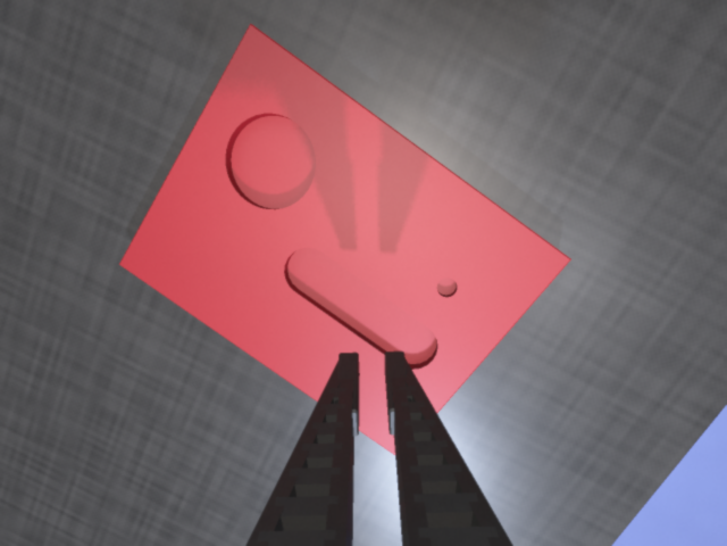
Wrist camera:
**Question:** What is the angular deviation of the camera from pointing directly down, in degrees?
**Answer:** 13

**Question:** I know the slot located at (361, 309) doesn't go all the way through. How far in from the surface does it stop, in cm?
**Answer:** 0.5

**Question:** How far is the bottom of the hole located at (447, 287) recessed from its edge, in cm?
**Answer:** 0.3

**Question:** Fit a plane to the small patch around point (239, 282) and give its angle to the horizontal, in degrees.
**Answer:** 0

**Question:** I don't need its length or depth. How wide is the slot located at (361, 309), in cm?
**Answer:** 1.8

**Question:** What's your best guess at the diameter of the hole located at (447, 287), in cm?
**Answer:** 0.7

